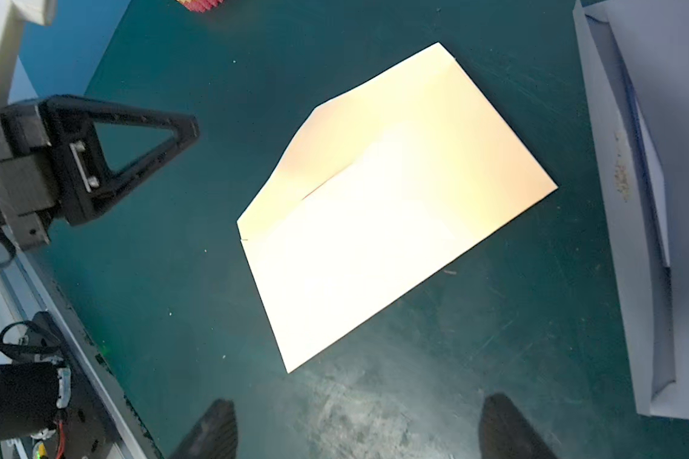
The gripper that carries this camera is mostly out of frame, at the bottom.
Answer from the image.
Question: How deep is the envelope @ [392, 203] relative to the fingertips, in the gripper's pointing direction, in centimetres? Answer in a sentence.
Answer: For the fingertips to be even with the envelope @ [392, 203], the arm must advance 19.8 cm.

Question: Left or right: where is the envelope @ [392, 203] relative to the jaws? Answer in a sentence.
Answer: From the hand's current position, the envelope @ [392, 203] is to the right.

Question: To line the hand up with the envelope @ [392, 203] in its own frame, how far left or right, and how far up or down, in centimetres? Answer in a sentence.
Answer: The sideways and vertical offset from the gripper's axis to the envelope @ [392, 203] is 3.3 cm right and 4.9 cm down.

